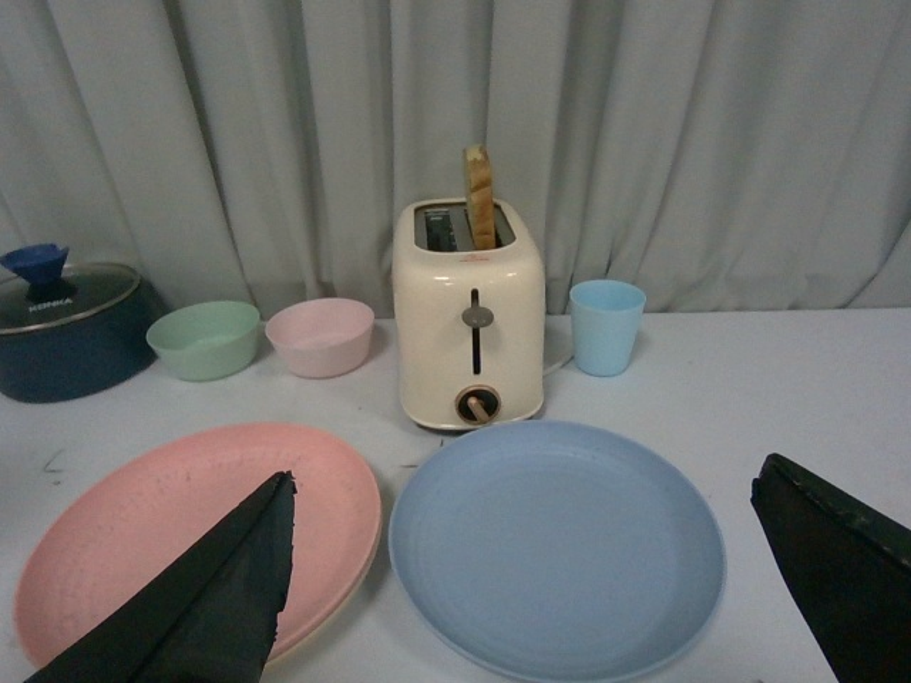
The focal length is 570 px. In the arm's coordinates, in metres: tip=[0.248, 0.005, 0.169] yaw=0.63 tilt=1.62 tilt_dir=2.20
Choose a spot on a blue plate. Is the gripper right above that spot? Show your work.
Blue plate: at (557, 544)
Spot straight below the gripper: below the picture
Gap right in the picture ~ 0.056 m
Gap up in the picture ~ 0.214 m
Picture right, in the arm's axes = (cos(yaw), sin(yaw)) = (cos(0.63), sin(0.63)) = (0.808, 0.589)
Picture up, in the arm's axes = (-sin(yaw), cos(yaw)) = (-0.589, 0.808)
Move = gap right * picture right + gap up * picture up = 0.056 * (0.808, 0.589) + 0.214 * (-0.589, 0.808) = (-0.081, 0.206) m
Goal = tip + move = (0.248, 0.005) + (-0.081, 0.206) = (0.167, 0.211) m
Length of the move = sqrt((-0.081)**2 + 0.206**2) = 0.221 m
Lined up (within 0.02 m)? 0.221 >= 0.02, so no
